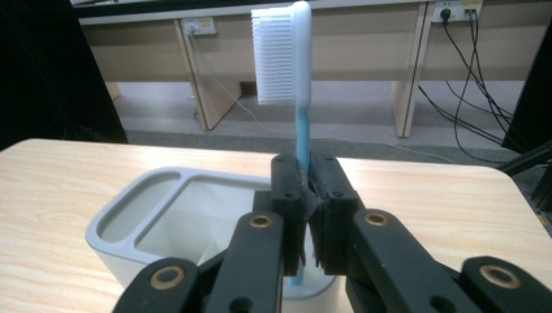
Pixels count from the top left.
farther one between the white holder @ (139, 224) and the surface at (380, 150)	the surface at (380, 150)
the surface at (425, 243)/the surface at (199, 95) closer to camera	the surface at (425, 243)
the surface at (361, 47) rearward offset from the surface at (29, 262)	1039 millimetres
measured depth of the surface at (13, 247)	314 millimetres
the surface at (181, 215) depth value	200 millimetres
